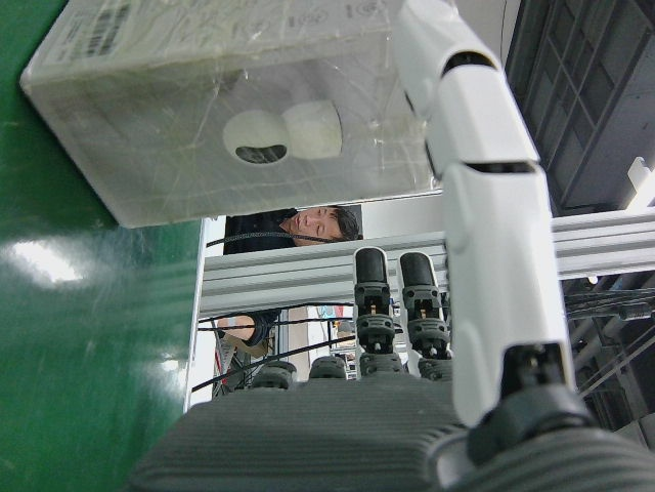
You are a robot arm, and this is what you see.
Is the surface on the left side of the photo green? Yes, it's green.
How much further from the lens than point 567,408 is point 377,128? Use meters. 0.111 m
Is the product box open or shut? The box looks shut.
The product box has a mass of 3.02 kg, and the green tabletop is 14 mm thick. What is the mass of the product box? The product box has a mass of 3.02 kg.
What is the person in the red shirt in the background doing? The person in the background is wearing a dark top, not a red shirt.
